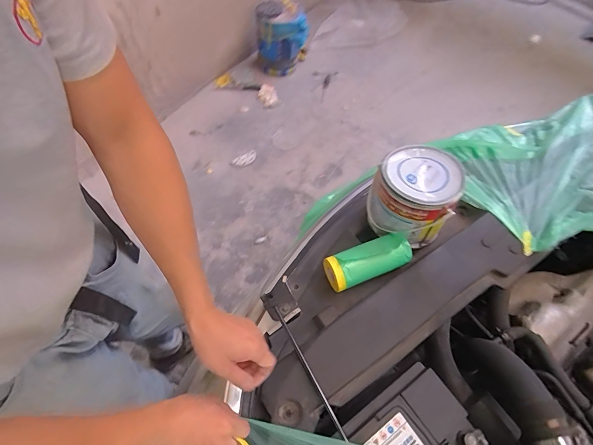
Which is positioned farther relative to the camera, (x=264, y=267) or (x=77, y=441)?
(x=264, y=267)

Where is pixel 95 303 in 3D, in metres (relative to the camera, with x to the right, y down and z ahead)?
(-0.300, 0.121, 0.485)

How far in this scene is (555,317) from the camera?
0.720m

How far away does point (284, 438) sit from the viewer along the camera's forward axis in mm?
477

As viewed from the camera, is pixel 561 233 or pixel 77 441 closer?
pixel 77 441

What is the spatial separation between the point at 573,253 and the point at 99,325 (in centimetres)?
110.5

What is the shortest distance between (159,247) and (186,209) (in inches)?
2.37

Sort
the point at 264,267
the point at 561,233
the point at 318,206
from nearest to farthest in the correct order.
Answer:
the point at 561,233
the point at 318,206
the point at 264,267

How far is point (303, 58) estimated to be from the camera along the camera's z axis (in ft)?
6.697

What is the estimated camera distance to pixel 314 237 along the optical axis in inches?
28.90

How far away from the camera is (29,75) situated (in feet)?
0.723

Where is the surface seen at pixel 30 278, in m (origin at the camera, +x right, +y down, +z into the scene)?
(-0.242, 0.051, 0.294)

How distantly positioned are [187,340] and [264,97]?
1.322 meters

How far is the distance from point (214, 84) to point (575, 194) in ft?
5.838

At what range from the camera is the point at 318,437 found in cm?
47.3

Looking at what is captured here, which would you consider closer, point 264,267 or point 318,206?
point 318,206

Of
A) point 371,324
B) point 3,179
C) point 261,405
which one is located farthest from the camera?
point 371,324

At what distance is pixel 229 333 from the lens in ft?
1.408

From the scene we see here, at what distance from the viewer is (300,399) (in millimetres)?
516

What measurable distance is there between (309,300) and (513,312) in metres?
0.541

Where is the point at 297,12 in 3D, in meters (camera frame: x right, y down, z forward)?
(0.006, -1.138, 1.760)

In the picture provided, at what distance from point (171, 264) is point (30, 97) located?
23.3 cm

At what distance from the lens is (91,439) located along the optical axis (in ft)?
1.027
